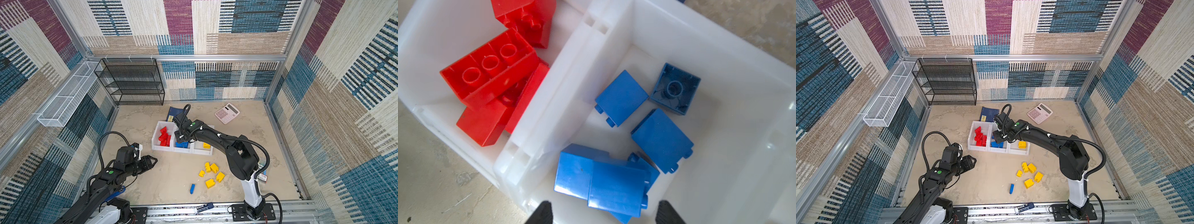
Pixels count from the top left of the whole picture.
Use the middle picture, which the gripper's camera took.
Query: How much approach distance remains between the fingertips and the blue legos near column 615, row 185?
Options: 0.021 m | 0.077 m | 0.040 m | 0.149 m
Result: 0.040 m
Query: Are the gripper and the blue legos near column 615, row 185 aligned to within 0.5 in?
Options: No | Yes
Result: No
